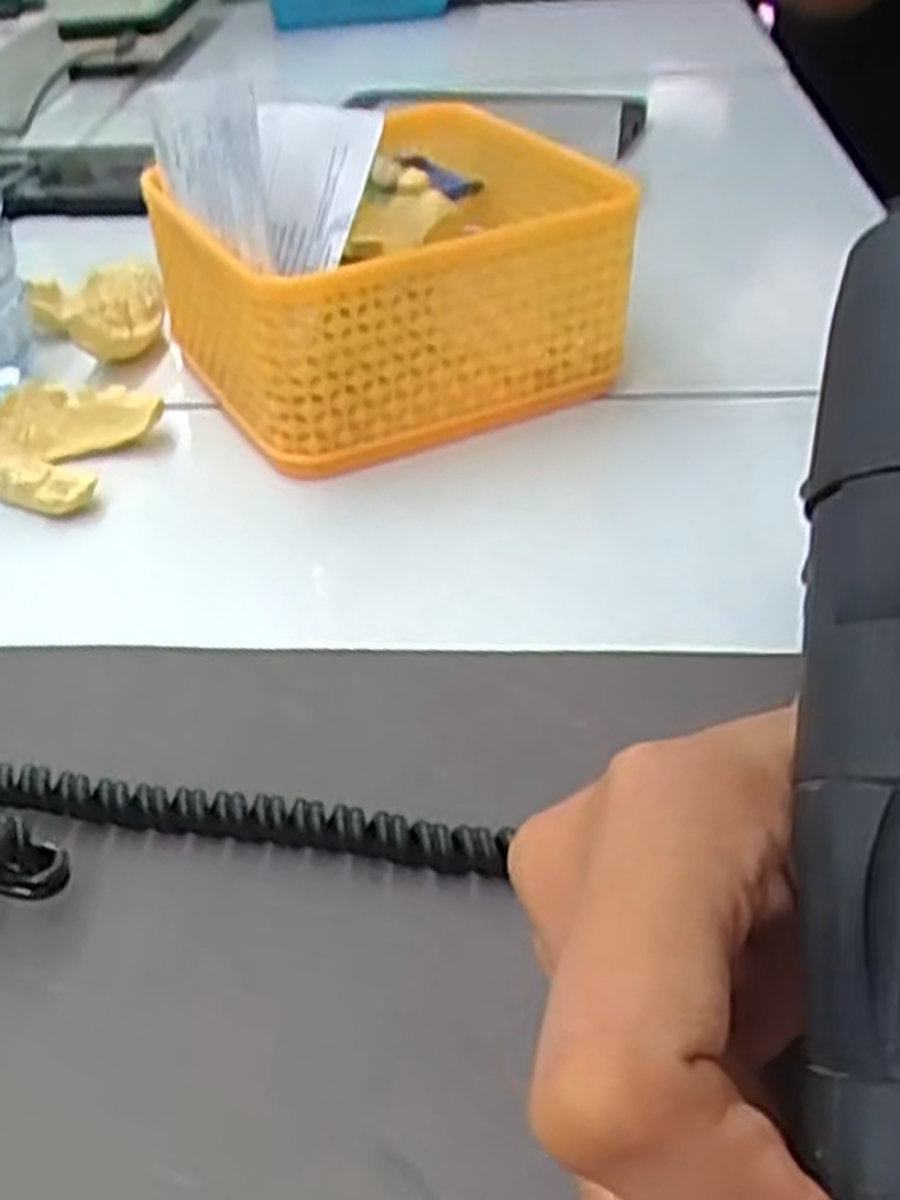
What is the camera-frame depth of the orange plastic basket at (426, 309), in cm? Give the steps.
Edge pixels: (169, 334), (636, 225)
Real size across the view ≈ 16.5 cm
Size in the image = √((636 - 169)² + (334 - 225)²) = 480 px
Focal length ≈ 1190 px
Depth = focal length · real size / size in the image = 1190 · 16.5 / 480 = 40.9 cm
